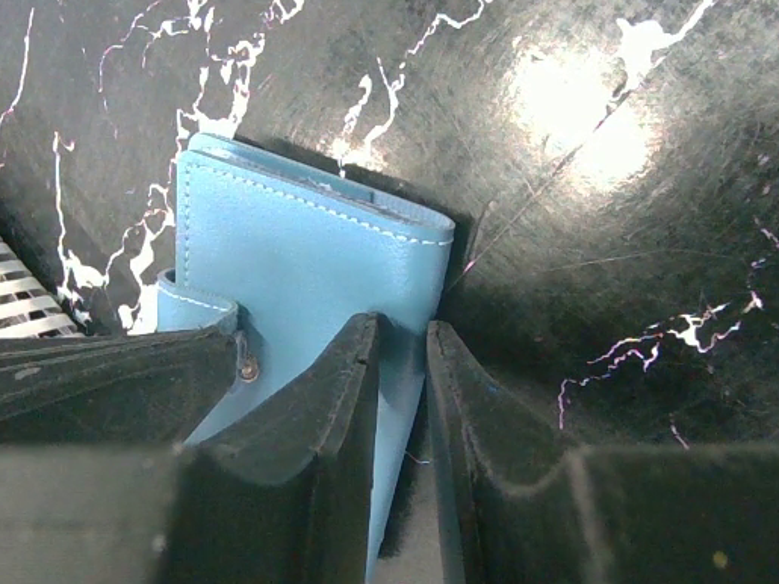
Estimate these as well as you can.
Input: Compute the distance between the fingertips and the card holder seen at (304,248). Roughly is fine.
Output: 0.03 m
